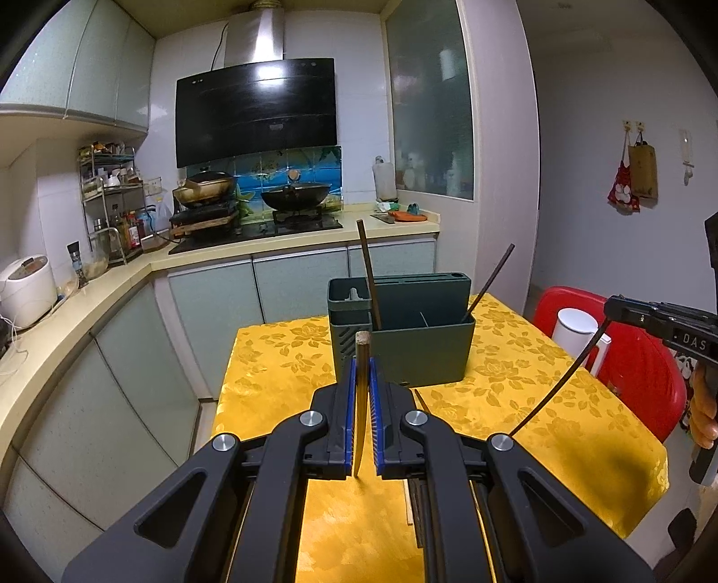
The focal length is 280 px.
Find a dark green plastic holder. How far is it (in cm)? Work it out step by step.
Location: (422, 343)
Opposite edges: (331, 335), (474, 327)
Size in the image = sqrt((474 - 331)^2 + (335 - 327)^2) = 143 px
Real size: about 20.4 cm
Depth = focal length * real size / size in the image = 280 * 20.4 / 143 = 39.9 cm
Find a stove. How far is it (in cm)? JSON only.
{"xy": [305, 221], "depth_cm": 123.1}
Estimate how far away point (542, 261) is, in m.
2.024
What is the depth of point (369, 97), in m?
1.290
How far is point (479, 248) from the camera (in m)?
0.878
